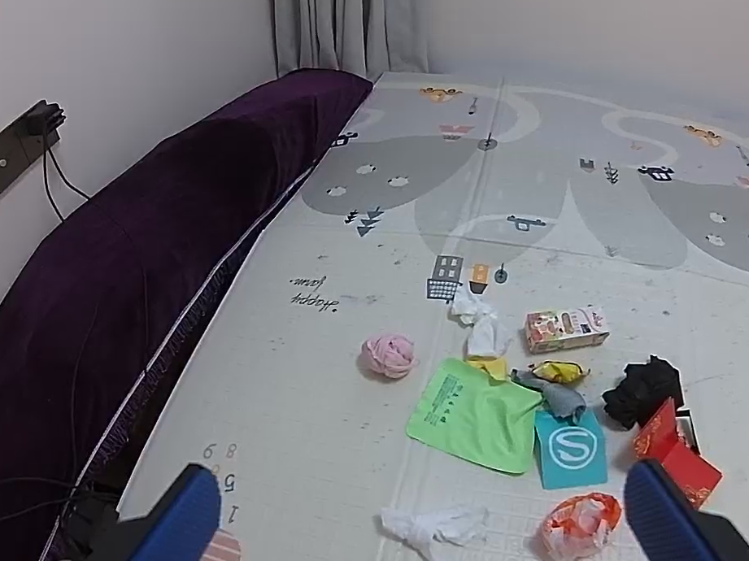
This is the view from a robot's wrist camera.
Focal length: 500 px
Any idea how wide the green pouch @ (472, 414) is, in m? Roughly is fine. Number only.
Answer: 0.16
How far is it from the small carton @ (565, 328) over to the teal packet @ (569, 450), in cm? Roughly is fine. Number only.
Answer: 19
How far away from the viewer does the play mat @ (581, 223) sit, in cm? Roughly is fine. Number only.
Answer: 93
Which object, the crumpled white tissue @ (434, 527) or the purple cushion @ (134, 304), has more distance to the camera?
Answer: purple cushion
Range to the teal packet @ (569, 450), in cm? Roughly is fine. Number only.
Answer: 62
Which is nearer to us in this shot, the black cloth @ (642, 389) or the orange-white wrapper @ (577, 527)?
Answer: orange-white wrapper
